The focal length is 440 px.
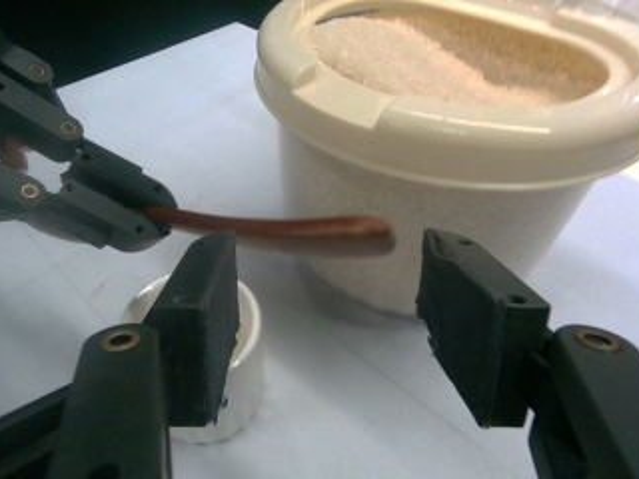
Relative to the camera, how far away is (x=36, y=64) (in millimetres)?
147

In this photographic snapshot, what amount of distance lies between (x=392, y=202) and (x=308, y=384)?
0.118 metres

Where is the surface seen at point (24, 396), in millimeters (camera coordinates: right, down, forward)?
(-165, 88, 231)

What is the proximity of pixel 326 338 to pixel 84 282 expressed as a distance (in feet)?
0.556

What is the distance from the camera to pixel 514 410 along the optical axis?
0.078 metres

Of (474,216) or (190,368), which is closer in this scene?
(190,368)

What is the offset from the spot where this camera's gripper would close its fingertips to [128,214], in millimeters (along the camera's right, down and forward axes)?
(-70, -15, 39)

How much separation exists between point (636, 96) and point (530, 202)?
0.186 ft

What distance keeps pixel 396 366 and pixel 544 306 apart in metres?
0.196

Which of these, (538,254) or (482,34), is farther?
(482,34)

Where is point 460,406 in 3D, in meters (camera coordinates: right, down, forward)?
(0.077, 0.092, 0.244)

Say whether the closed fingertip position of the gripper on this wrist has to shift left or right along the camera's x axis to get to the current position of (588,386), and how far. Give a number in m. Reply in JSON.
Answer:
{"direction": "right", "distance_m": 0.035}

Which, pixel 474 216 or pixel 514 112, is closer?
pixel 514 112

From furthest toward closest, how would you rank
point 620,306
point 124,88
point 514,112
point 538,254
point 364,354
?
point 124,88 → point 620,306 → point 364,354 → point 538,254 → point 514,112

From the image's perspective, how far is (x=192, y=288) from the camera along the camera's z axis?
7.6 cm

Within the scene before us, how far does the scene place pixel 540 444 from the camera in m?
0.070

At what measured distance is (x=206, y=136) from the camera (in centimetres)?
41.4

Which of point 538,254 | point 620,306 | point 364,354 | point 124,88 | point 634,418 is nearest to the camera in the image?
point 634,418

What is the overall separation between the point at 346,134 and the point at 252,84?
0.353 meters

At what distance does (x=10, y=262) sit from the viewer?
295mm

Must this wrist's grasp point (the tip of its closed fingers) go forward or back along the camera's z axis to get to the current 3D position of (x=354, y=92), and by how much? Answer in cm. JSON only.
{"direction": "forward", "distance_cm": 6.8}

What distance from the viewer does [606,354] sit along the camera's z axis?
66 millimetres

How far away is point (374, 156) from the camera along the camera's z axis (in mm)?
171

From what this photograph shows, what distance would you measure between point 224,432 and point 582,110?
0.212 m

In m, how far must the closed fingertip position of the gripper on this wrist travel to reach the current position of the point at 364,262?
0.121

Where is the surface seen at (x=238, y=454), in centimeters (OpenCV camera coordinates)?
(-4.2, 11.0, 21.8)

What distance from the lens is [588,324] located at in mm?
286
